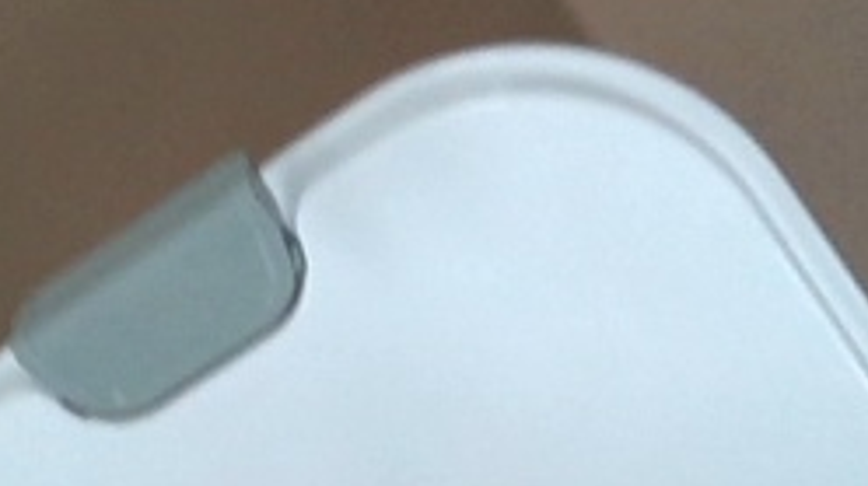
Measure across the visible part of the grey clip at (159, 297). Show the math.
Physical size ≈ 3.5 cm
Edges: (118, 238), (212, 373)
Size in the image = √((212 - 118)² + (373 - 238)²) = 165 px
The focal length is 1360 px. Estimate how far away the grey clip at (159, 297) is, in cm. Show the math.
Distance = focal length × physical size / size in the image = 1360 × 3.5 / 165 = 28.8 cm
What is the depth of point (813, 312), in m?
0.270
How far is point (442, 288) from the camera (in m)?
0.278
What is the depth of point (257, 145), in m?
0.433
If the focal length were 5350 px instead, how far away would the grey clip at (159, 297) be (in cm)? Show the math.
Distance = focal length × physical size / size in the image = 5350 × 3.5 / 165 = 113.5 cm
